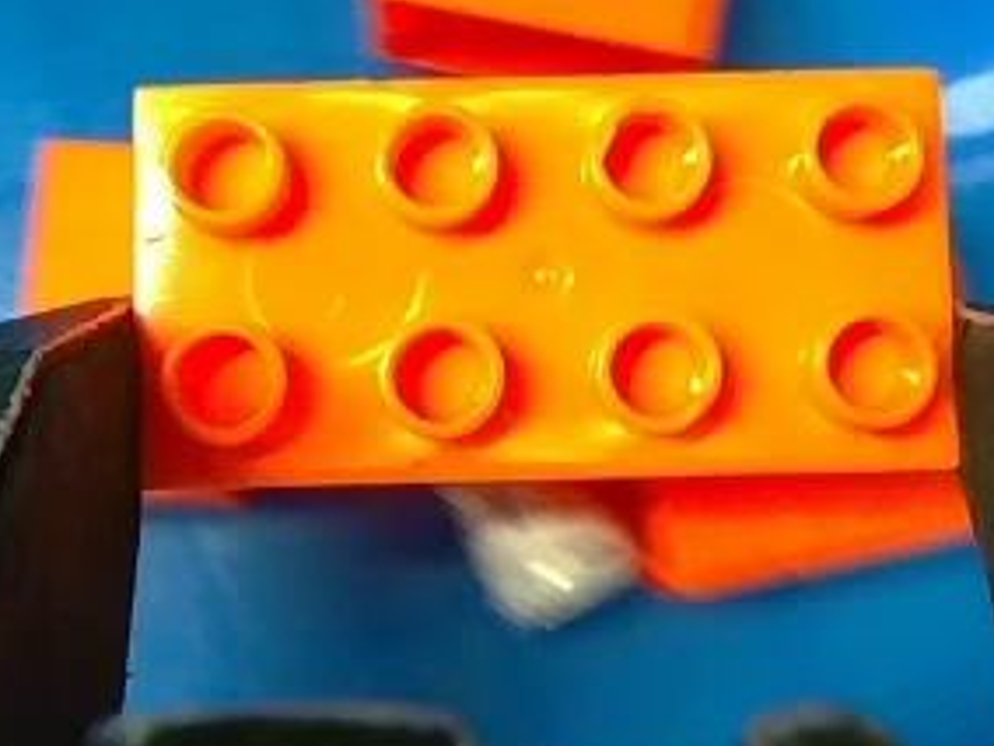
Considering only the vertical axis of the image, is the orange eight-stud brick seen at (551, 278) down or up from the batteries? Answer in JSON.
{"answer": "up"}
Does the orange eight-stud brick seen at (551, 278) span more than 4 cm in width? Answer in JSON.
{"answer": false}
